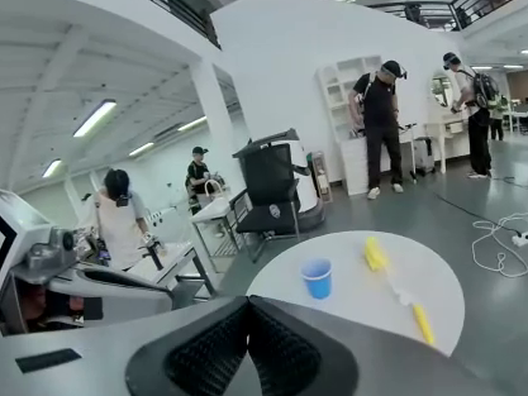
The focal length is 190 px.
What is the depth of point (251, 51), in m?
2.58
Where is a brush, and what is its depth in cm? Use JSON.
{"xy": [394, 282], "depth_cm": 34.6}
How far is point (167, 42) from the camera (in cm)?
155.0
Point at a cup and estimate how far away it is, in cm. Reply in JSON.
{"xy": [317, 277], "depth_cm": 36.0}
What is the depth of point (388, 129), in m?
1.95
